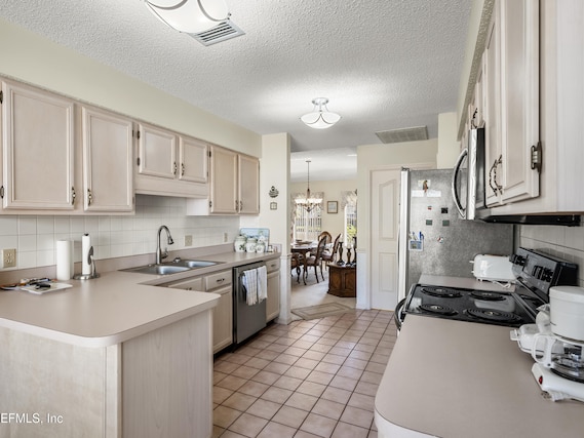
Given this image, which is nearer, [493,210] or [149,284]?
[493,210]

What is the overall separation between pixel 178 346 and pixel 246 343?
191 centimetres

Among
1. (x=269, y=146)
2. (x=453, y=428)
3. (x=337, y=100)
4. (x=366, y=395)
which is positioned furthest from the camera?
(x=269, y=146)

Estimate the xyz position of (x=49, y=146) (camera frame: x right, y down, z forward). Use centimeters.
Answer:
(-140, -42, 192)

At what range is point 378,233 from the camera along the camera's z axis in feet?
15.5

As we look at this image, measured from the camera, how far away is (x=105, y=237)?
256 centimetres

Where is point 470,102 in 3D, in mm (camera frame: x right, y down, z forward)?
(1082, -711, 2114)

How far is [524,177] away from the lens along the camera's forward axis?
708mm

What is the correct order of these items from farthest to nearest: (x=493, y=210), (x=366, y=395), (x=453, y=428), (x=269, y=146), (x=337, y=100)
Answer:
(x=269, y=146)
(x=337, y=100)
(x=366, y=395)
(x=493, y=210)
(x=453, y=428)

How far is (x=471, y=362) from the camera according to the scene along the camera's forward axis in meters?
1.04

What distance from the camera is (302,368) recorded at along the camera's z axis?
9.30ft

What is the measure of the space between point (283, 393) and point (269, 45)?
7.58ft

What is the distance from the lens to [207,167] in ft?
10.7

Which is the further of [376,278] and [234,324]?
[376,278]

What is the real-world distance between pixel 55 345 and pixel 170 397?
0.54 metres

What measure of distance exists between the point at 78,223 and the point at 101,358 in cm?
143

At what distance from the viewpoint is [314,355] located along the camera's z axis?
10.2 ft

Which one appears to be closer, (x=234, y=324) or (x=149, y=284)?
(x=149, y=284)

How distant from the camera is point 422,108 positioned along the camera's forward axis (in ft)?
10.4

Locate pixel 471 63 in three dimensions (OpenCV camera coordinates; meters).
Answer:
(0.86, -0.75, 1.67)

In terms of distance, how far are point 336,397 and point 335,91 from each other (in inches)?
90.4

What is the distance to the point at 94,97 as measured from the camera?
2.15m

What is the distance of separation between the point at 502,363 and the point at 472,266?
1501 millimetres
